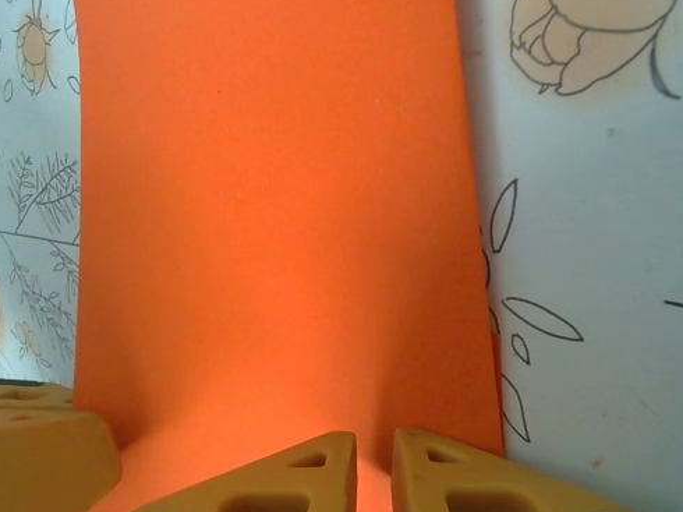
(1) Quick one: depth of the spot at x=188, y=172?
Solution: In this image, the depth of the spot at x=188, y=172 is roughly 4.4 inches.
(2) Can you tell how far the spot at x=209, y=307 is from the camera?
Solution: The spot at x=209, y=307 sits 4.6 inches from the camera.
(3) Which one is farther, camera-wise: the spot at x=574, y=74 or the spot at x=329, y=99?
Solution: In terms of distance to the camera, between the spot at x=574, y=74 and the spot at x=329, y=99 the larger belongs to the spot at x=329, y=99.
(4) Give me the depth of the spot at x=342, y=29.
Solution: The camera is separated from the spot at x=342, y=29 by 3.2 inches.
(5) the depth at the spot at x=523, y=416?
Solution: From the lens, the spot at x=523, y=416 is about 3.0 inches away.
(6) From this vantage point, how far off is the spot at x=605, y=108?
Solution: The spot at x=605, y=108 has a depth from the camera of 2.4 inches.
(7) What's the straight distance from the spot at x=605, y=108 over to the spot at x=209, y=307?
Solution: The distance of the spot at x=605, y=108 from the spot at x=209, y=307 is about 3.4 inches.
(8) The spot at x=342, y=29 is how far from the spot at x=523, y=416?
Solution: The vector from the spot at x=523, y=416 to the spot at x=342, y=29 has a length of 2.4 inches.
